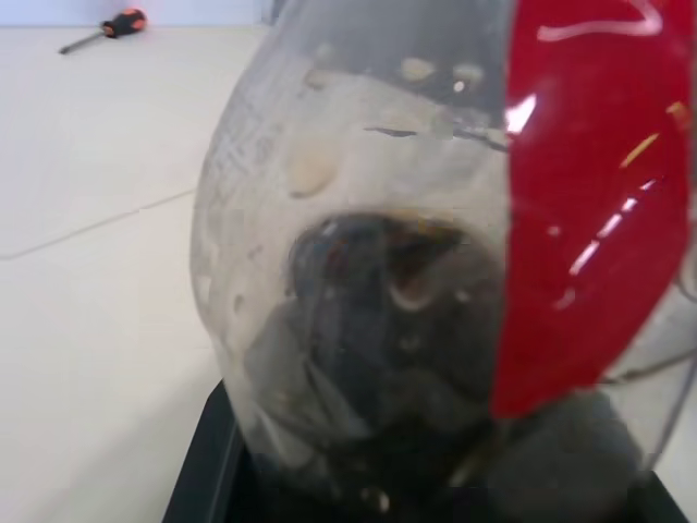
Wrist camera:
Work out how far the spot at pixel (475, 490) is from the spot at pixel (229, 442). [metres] 0.047
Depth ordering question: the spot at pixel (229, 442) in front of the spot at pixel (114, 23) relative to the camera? yes
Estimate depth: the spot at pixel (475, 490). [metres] 0.081
